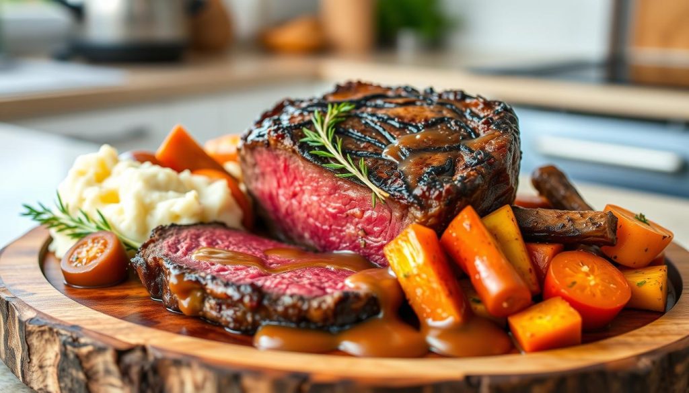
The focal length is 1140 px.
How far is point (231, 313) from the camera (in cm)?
50.2
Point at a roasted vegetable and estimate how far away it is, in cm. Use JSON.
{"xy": [486, 265], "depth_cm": 50.1}
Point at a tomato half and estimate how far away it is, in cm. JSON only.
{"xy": [587, 286], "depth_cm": 51.3}
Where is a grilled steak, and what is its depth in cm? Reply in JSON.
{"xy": [395, 157], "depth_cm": 55.7}
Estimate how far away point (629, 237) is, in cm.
54.6
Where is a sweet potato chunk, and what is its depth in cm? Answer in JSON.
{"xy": [513, 244], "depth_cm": 52.4}
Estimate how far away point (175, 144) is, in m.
0.670
